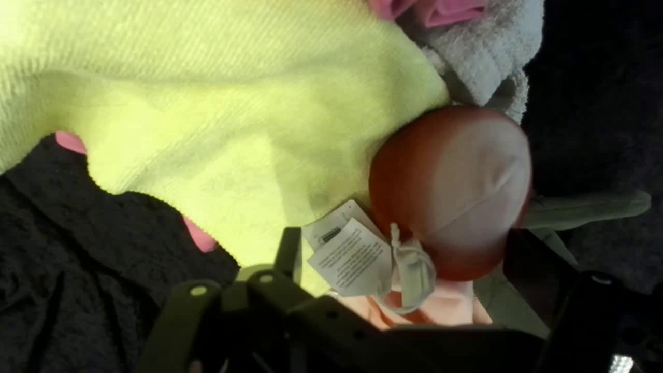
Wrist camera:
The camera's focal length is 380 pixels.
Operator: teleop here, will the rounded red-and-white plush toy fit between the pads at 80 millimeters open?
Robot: Yes.
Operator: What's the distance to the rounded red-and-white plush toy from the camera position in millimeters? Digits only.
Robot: 143
